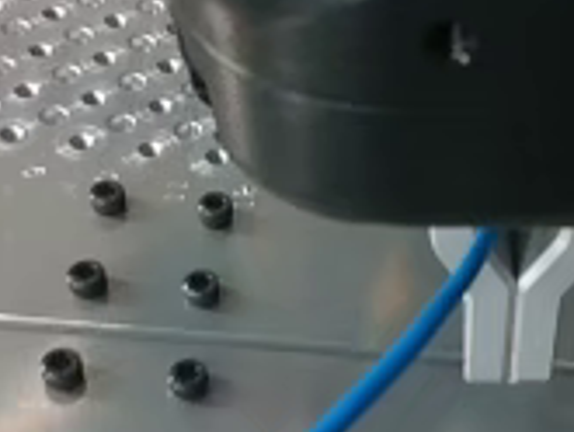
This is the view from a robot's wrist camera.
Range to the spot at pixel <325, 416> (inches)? 10 inches.
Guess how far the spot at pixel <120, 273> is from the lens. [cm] 30 centimetres.
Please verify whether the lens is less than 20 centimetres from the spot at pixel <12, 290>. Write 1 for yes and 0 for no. 0
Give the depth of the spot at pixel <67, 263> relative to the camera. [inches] 12 inches.
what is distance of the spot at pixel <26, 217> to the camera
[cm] 31 centimetres.
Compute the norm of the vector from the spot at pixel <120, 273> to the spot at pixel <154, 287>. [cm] 1 centimetre.
